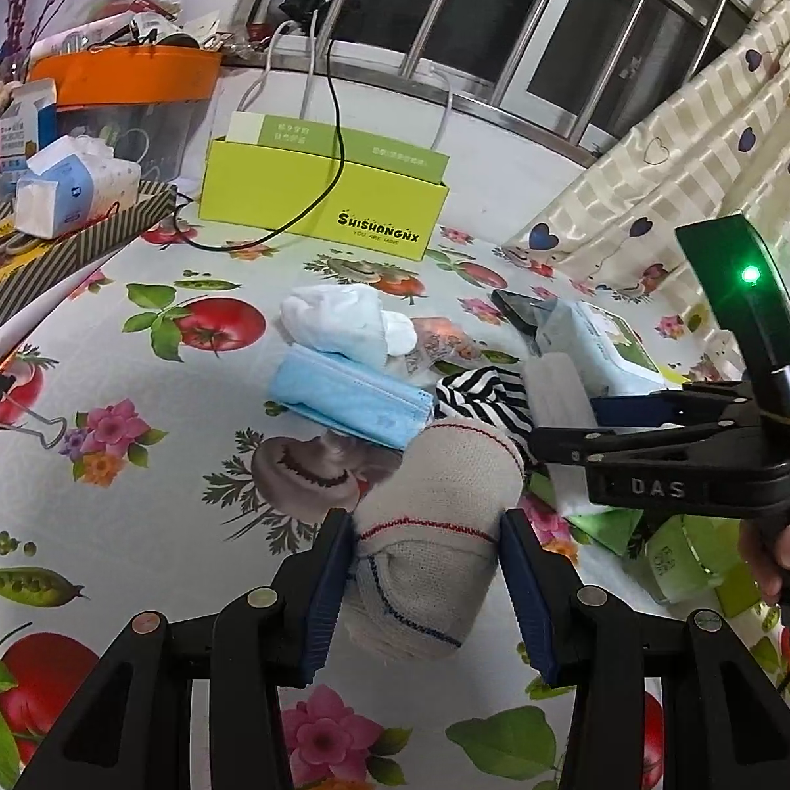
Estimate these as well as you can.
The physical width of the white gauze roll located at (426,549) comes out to 4.3 centimetres.
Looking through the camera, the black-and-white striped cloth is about 23.7 centimetres away.
